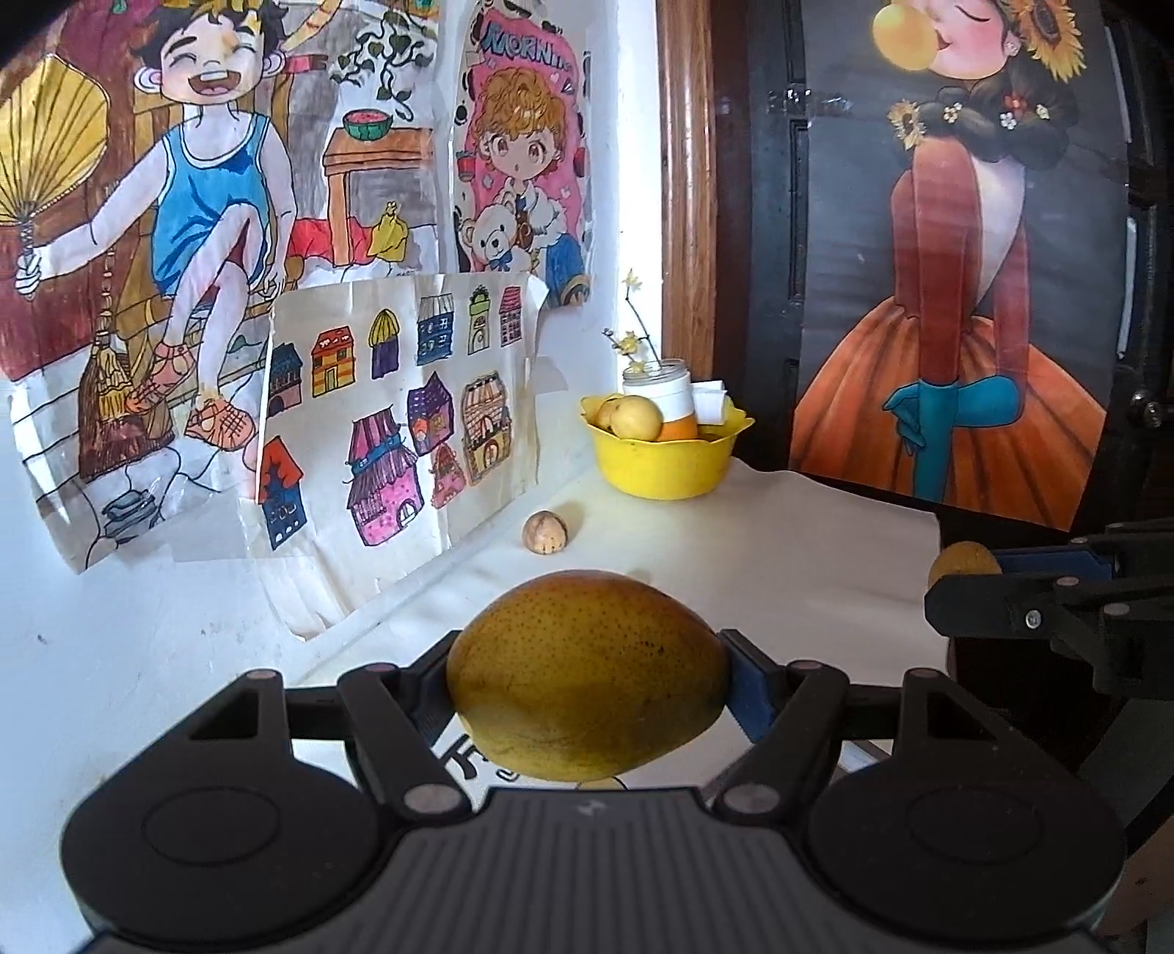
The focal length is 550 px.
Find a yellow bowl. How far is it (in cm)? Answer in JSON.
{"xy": [642, 468], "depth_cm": 63.3}
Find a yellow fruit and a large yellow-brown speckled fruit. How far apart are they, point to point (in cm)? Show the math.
Yellow fruit: pixel (637, 419), depth ≈ 59.2 cm
Large yellow-brown speckled fruit: pixel (585, 674), depth ≈ 10.2 cm
Difference in the image plane ≈ 14.2 cm
Depth difference = 59.2 - 10.2 = 49.0 cm
Straight-line distance = √(difference in the image plane² + depth difference²) = √(14.2² + 49.0²) = 51.0 cm
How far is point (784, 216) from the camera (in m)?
0.774
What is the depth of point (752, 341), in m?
0.899
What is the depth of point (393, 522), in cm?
45.9
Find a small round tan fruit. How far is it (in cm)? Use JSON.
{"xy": [963, 558], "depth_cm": 14.5}
